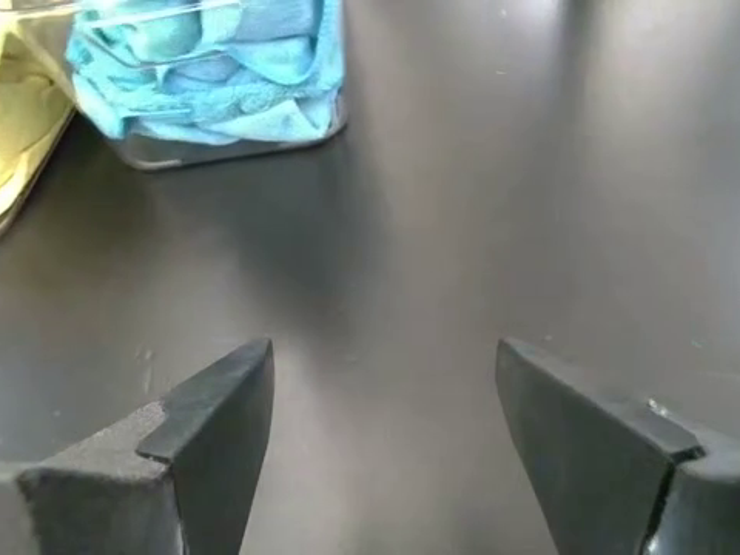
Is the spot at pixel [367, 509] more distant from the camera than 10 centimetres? yes
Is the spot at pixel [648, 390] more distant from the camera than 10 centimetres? yes
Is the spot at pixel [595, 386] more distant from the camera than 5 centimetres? yes
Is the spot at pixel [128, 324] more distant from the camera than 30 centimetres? no
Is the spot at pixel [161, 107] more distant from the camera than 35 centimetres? no
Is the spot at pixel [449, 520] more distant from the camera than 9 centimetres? yes
